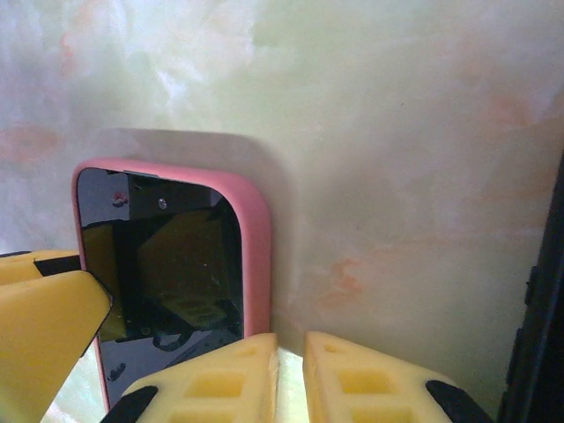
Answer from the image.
Operator: Up or down, in the image from the gripper's camera, to point the fingers at the pink phone case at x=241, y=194?
Robot: up
Operator: Along the tool's pointing axis, how far past the tip is the pink phone case in cm?
Robot: 0.8 centimetres
Operator: In the left-right direction, how far is the pink phone case from the fingers in cm?
Robot: left by 1.2 centimetres
